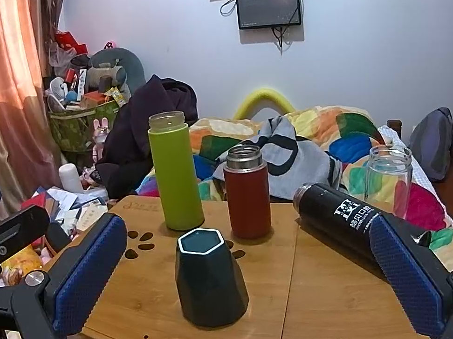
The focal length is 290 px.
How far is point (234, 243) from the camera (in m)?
0.40
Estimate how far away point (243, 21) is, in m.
1.75
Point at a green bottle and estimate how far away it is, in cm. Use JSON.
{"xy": [174, 168], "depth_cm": 41.1}
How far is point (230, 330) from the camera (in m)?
0.24
